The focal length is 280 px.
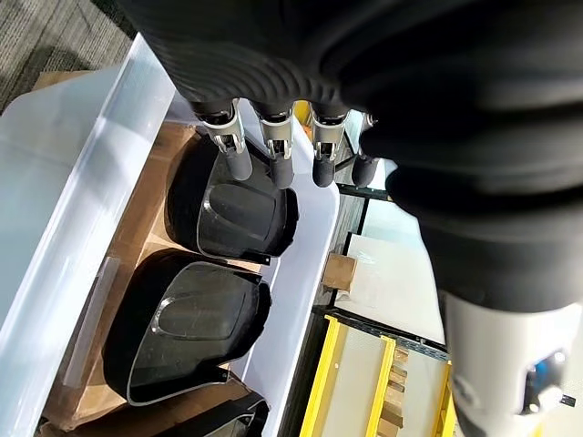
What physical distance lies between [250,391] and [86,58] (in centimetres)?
63.5

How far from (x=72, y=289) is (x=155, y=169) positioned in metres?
0.150

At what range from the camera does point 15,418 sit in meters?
0.148

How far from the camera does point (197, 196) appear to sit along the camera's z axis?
0.266 m

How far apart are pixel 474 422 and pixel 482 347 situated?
2.4 cm

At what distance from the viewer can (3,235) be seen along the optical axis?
24.1 cm

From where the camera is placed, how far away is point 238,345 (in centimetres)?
43.4

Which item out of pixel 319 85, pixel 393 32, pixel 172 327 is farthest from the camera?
pixel 172 327

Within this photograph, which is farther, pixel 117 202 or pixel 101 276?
pixel 101 276

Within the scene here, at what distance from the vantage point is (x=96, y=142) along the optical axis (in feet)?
0.549

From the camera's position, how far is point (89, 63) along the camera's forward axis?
0.520 m

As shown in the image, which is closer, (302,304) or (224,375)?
(224,375)

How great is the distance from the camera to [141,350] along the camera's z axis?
28.1 centimetres

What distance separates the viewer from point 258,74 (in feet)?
0.248

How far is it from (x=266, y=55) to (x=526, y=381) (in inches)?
3.70

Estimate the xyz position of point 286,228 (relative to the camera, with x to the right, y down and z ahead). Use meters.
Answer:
(-0.019, -0.011, 0.483)

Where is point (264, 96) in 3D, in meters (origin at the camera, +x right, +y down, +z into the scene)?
(-0.010, -0.042, 0.086)

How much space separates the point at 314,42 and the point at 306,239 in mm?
470

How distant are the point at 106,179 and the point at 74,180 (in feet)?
0.055

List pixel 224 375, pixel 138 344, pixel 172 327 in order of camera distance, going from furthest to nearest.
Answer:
1. pixel 224 375
2. pixel 172 327
3. pixel 138 344

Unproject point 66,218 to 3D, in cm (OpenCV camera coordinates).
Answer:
(-13.1, -0.9, 16.2)

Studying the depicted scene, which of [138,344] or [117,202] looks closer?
[117,202]

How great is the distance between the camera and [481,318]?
0.202 ft
